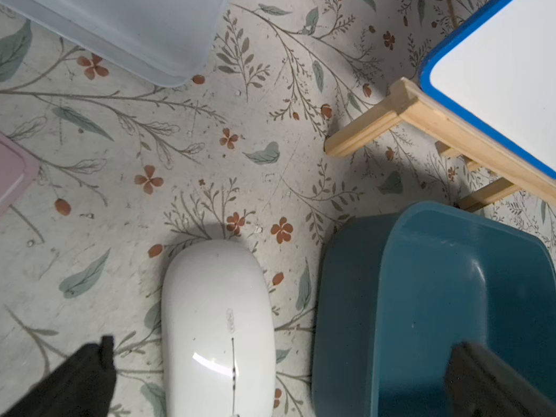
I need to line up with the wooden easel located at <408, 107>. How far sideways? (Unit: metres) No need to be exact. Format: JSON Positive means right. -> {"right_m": 0.07}
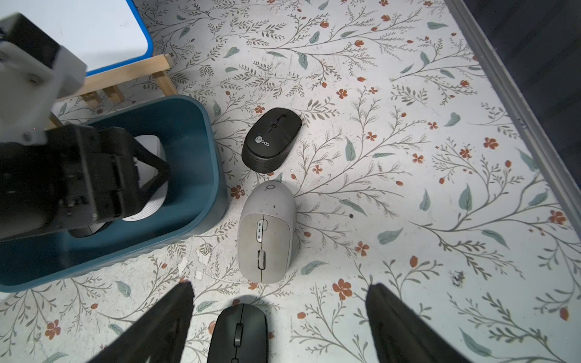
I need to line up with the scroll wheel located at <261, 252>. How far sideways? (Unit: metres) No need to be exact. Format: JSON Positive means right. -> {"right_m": -0.02}
